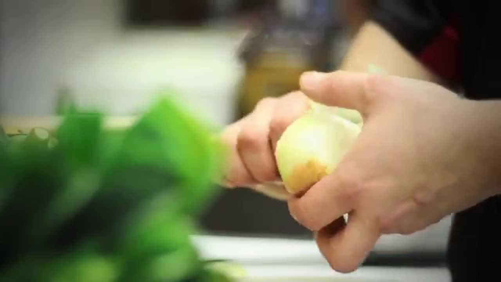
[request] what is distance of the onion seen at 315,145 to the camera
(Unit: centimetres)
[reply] 75 centimetres.
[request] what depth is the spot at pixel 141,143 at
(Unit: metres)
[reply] 0.49 metres.
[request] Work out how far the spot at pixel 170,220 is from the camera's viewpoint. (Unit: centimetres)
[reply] 48 centimetres.
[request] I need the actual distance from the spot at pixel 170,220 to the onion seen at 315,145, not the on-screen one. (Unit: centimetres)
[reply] 28 centimetres.
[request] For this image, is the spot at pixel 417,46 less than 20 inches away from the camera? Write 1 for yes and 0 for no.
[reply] 0
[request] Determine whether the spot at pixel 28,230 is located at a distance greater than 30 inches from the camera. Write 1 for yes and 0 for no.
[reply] 0
